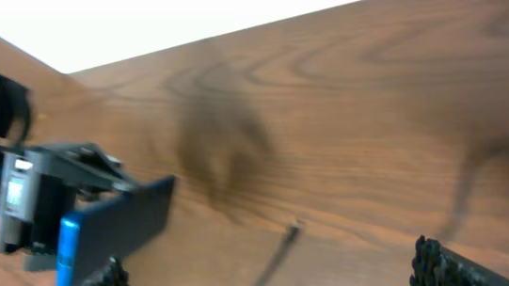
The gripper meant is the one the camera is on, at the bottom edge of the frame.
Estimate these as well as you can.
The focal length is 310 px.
- Is the phone right of the gripper or left of it?
- Left
- In the direction the fingers point, how far is the phone ahead of the jaws? Give it in centimetres.
- Roughly 14.2 centimeters
